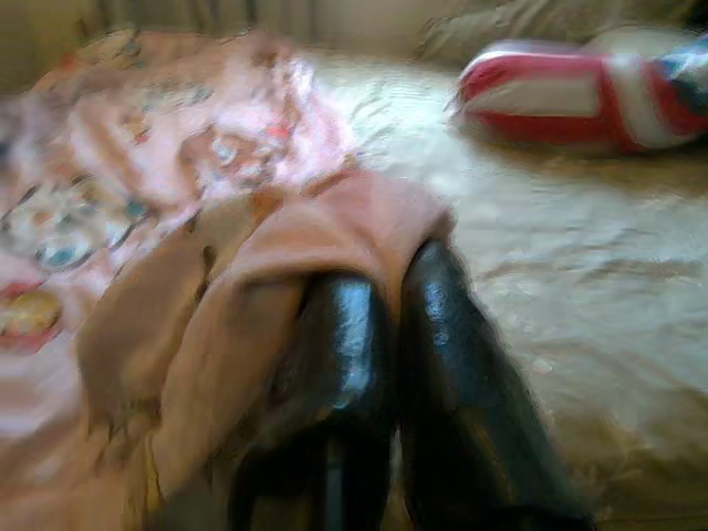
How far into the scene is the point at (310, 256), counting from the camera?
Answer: About 3 in.
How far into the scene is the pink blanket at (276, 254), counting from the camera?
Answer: About 3 in.
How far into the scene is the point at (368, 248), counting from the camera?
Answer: About 3 in.
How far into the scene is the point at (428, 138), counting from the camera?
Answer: About 40 in.
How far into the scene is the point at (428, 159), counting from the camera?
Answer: About 37 in.
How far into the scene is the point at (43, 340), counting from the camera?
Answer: About 17 in.
